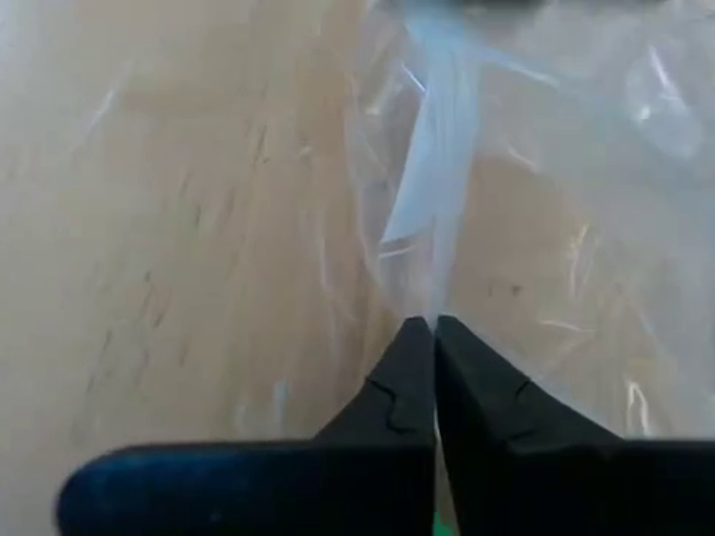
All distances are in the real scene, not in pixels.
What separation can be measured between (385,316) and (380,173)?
41 millimetres

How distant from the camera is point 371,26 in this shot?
6.16 inches

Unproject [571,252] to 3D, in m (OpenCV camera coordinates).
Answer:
(0.059, -0.004, 0.130)

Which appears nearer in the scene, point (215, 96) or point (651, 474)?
point (651, 474)

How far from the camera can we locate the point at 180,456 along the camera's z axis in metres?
0.04

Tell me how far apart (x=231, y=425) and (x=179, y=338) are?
0.074 ft

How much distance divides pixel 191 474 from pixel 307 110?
120 millimetres

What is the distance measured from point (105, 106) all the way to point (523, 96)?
12.2 centimetres

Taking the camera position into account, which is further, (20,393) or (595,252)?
(595,252)

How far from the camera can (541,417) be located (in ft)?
0.21

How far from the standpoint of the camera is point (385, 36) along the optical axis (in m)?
0.15

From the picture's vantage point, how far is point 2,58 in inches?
5.33

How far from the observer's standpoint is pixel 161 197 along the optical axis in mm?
124

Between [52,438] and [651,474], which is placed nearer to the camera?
[651,474]

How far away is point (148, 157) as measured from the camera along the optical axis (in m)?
0.13

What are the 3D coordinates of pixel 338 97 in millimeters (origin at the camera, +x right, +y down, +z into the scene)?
(-5, -50, 143)

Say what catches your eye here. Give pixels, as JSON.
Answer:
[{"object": "clear bag", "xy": [569, 224]}]

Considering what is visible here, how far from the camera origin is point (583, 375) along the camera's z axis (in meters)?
0.12
